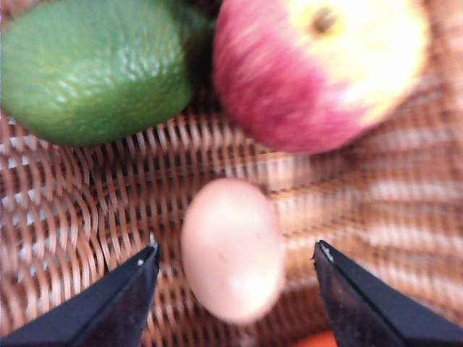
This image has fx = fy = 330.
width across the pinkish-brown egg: 4.1 cm
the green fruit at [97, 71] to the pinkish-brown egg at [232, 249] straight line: 7.8 cm
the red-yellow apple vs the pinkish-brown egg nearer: the red-yellow apple
